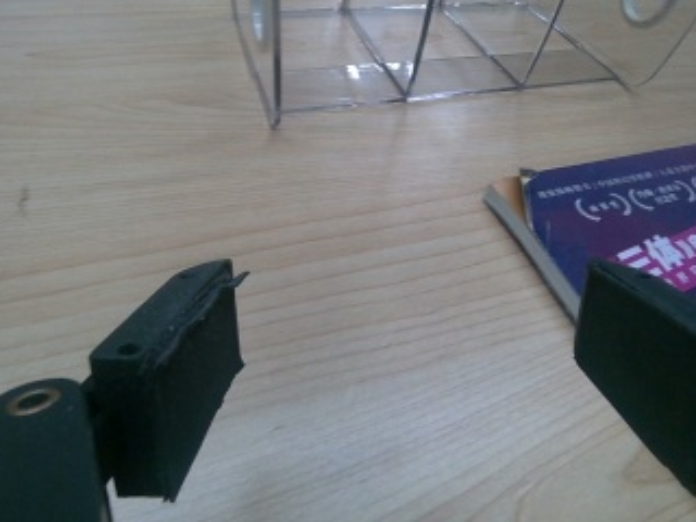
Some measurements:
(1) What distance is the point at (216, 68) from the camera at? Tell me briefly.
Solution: 27.5 centimetres, roughly.
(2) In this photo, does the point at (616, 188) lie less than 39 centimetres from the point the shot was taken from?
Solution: yes
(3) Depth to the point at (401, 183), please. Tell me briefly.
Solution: Estimated at 22.9 centimetres.
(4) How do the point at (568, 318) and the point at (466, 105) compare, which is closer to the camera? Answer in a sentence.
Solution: It's the point at (568, 318).
